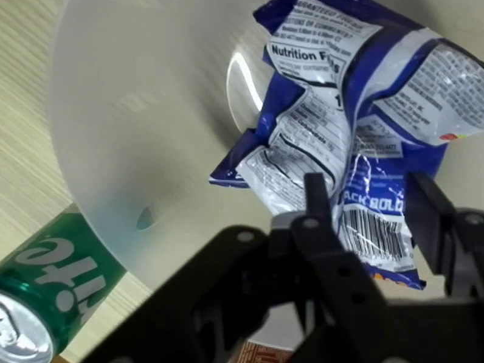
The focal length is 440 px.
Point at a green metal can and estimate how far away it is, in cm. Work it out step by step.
Location: (39, 298)
Edge pixels: (6, 256), (73, 337)
Size in the image = sqrt((73 - 6)^2 + (337 - 256)^2) = 105 px
Physical size ≈ 5.5 cm
Depth = focal length * physical size / size in the image = 440 * 5.5 / 105 = 23.0 cm
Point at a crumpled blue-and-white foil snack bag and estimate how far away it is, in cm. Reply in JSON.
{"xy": [373, 137], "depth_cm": 19.4}
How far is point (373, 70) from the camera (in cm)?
16.5
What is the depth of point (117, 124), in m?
0.232
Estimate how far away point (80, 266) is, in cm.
24.1
